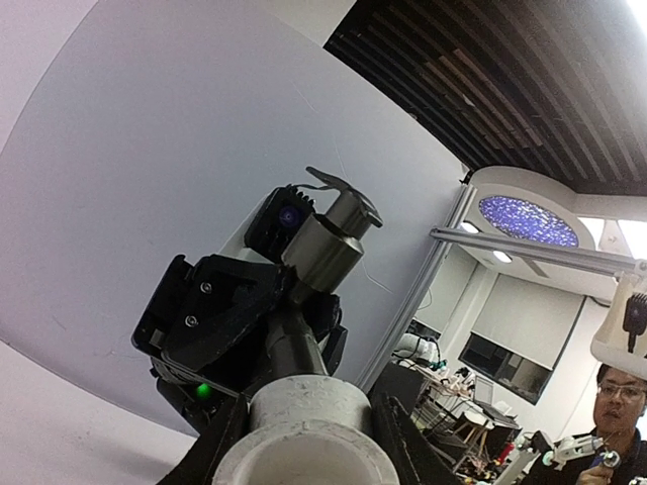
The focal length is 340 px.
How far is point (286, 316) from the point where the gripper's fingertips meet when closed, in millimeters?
49

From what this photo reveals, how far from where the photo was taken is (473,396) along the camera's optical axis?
7.518 ft

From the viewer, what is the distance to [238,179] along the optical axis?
0.709m

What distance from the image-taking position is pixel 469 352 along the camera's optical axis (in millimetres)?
5606

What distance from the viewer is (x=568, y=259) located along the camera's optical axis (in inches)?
19.44

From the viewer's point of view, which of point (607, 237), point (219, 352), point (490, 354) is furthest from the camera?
point (490, 354)

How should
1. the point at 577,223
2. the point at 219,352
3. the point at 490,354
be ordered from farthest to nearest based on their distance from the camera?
the point at 490,354, the point at 577,223, the point at 219,352

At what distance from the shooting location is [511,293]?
5.418 metres

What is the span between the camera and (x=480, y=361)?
5311 mm

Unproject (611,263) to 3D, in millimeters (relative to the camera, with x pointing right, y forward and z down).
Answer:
(472, 407, 42)

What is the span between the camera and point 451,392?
8.153ft

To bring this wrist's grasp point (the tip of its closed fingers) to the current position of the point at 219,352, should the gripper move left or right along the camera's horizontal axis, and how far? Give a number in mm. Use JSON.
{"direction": "left", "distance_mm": 46}

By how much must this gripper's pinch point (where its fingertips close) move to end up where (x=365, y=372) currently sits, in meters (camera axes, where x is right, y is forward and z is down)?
(0.133, 0.766, 0.308)

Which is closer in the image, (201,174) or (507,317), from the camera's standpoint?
(201,174)

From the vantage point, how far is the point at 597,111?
1.424m

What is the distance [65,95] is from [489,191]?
3.113 meters

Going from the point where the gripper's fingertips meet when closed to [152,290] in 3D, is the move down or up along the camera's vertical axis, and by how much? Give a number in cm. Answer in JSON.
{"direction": "down", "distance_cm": 6.4}

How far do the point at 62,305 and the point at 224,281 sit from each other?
67.8 cm

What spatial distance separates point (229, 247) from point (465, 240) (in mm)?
677

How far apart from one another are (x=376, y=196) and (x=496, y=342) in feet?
18.541

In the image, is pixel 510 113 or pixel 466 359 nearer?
pixel 510 113

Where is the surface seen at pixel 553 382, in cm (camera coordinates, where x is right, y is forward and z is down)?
(352.6, 393.5, 216.0)

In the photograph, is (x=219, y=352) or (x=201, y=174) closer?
(x=219, y=352)

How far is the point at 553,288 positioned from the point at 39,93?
6.187 m

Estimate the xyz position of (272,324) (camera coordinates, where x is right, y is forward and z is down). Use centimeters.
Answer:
(-1.8, 13.7, 3.6)

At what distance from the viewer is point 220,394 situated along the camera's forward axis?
0.266 meters

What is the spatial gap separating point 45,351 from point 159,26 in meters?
0.775
